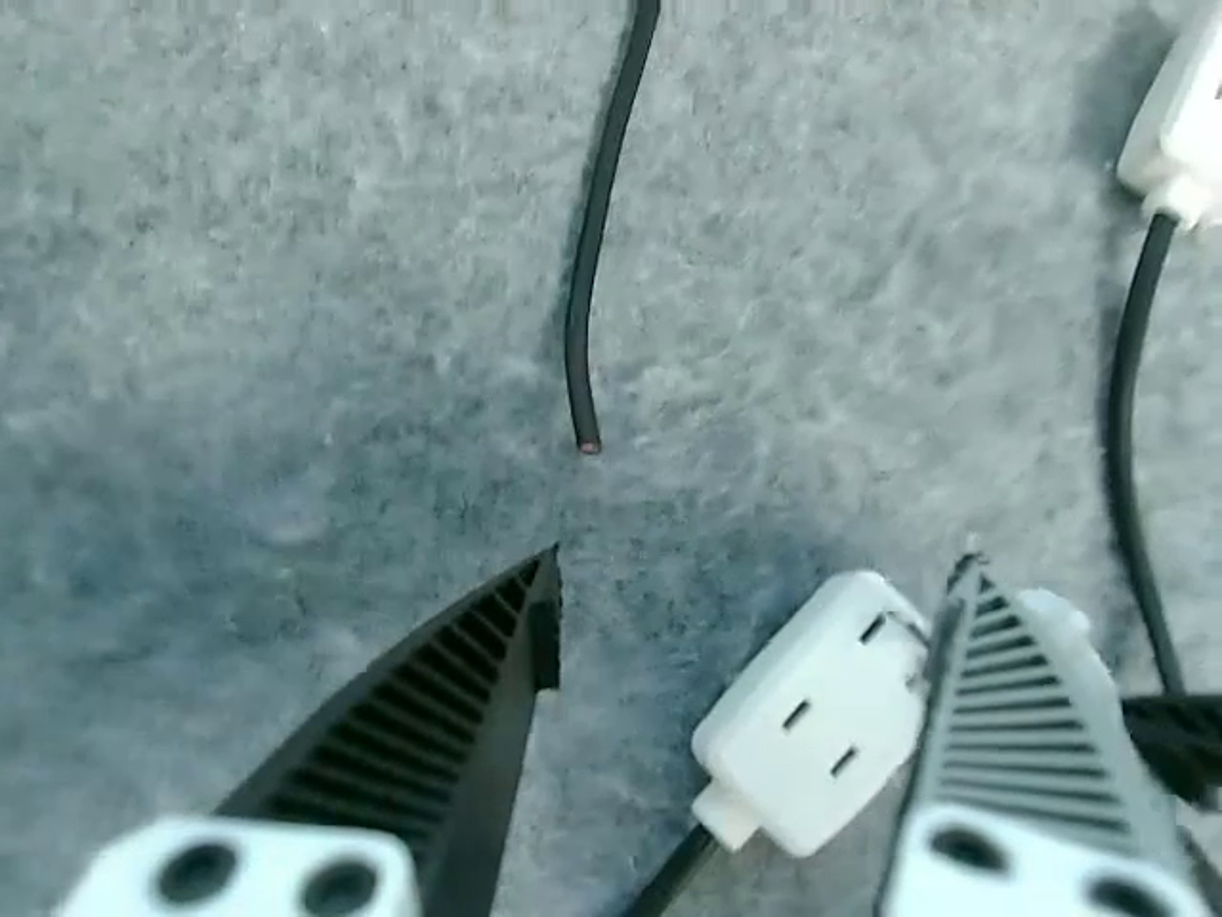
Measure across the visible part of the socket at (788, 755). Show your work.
True size ≈ 6.1 cm
Edge pixels: (714, 837), (918, 612)
Size in the image = √((918 − 714)² + (837 − 612)²) = 304 px
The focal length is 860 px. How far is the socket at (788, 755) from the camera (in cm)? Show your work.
Distance = focal length × true size / size in the image = 860 × 6.1 / 304 = 17.3 cm
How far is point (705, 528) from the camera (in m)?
0.208
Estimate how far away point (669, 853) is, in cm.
18.3
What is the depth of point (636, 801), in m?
0.190
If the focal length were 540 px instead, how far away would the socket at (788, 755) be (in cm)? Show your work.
Distance = focal length × true size / size in the image = 540 × 6.1 / 304 = 10.8 cm
